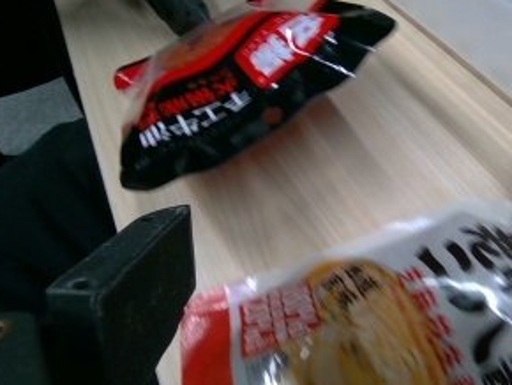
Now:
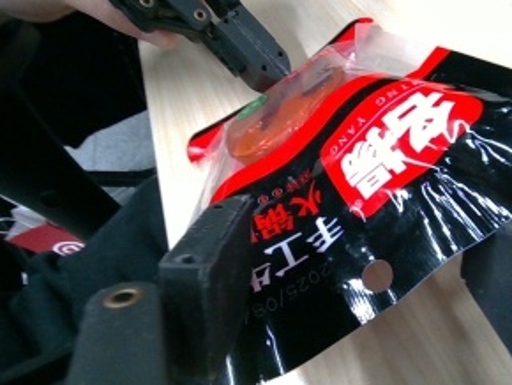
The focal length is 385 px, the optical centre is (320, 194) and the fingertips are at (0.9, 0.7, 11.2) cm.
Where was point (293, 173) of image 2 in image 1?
[214, 70]
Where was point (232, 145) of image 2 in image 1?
[164, 64]
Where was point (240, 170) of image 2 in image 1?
[173, 73]
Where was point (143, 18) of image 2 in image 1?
out of view
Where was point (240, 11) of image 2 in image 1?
out of view
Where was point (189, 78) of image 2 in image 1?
[113, 29]
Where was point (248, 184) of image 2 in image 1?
[179, 80]
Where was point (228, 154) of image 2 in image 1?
[159, 69]
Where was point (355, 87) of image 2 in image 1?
[261, 15]
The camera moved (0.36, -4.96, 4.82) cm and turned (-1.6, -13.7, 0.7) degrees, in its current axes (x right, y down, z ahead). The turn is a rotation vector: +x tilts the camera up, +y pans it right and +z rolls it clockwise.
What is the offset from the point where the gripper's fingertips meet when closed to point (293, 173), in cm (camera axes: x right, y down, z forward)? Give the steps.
Same point in image 1: (214, 70)
Lens distortion: small
Corrected for the turn = (214, 70) rotated by (1.6, 13.7, -0.7) degrees = (307, 63)
Parallax in y = 63 - 173 = -110 px
Pixels from centre = 63 - 194 = -131 px
Depth = (focal length * move down - pixels from centre * move ahead) / parallax = (385 * (-4.96) - (-131) * 4.82) / (-110) = (-1909.6 - (-631.42)) / (-110) = -1278.18 / (-110) = 11.6 cm
Right of the camera = (x - centre x) * depth / focal length = (293 - 320) * 11.6 / 385 = -0.8 cm
Down from the camera = (y - centre y) * depth / focal length = (173 - 194) * 11.6 / 385 = -0.6 cm
From the fingertips = (right, down, depth) - fingertips = (-0.8, -0.6, 11.6) - (0.9, 0.7, 11.2) = (-1.7, -1.3, 0.4) cm
Would closing now pinch that exact spot? maybe
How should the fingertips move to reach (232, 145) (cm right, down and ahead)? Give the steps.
Same point in image 1: (164, 64)
Lens distortion: small
Corrected for the turn = (164, 64) rotated by (1.6, 13.7, -0.7) degrees = (261, 62)
Parallax in y = 62 - 145 = -83 px
Pixels from centre = 62 - 194 = -132 px
Depth = (focal length * move down - pixels from centre * move ahead) / parallax = (385 * (-4.96) - (-132) * 4.82) / (-83) = (-1909.6 - (-636.24)) / (-83) = -1273.36 / (-83) = 15.3 cm
Right of the camera = (x - centre x) * depth / focal length = (232 - 320) * 15.3 / 385 = -3.5 cm
Down from the camera = (y - centre y) * depth / focal length = (145 - 194) * 15.3 / 385 = -1.9 cm
From the fingertips = (right, down, depth) - fingertips = (-3.5, -1.9, 15.3) - (0.9, 0.7, 11.2) = (-4.4, -2.6, 4.1) cm
Would closing now pinch that exact spot? no
